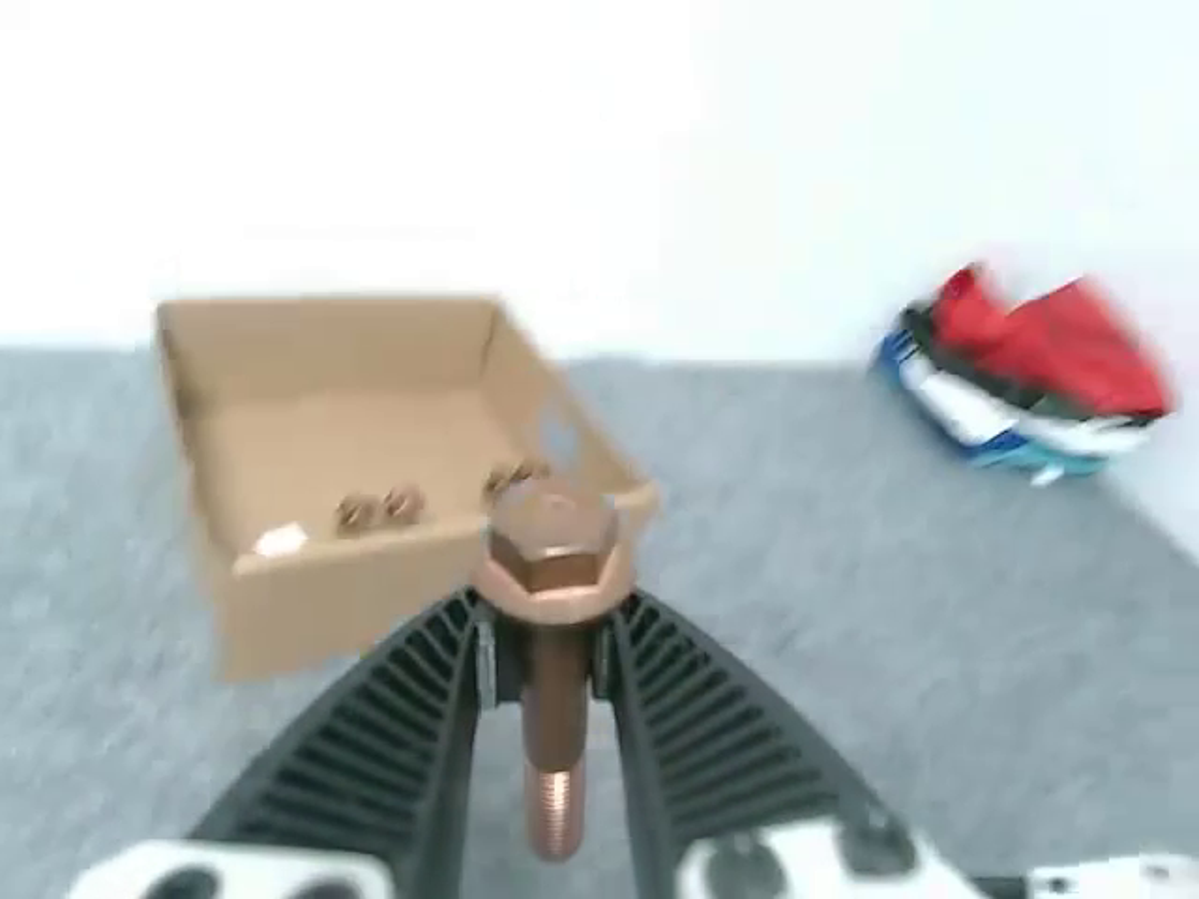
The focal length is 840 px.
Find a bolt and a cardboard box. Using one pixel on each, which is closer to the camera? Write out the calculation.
Bolt: at (555, 570), depth ≈ 11.4 cm
Cardboard box: at (310, 401), depth ≈ 49.0 cm
Compare the depths: 11.4 < 49.0
Answer: bolt
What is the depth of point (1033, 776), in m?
0.423
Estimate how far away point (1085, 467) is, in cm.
69.0
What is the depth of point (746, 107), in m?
0.553
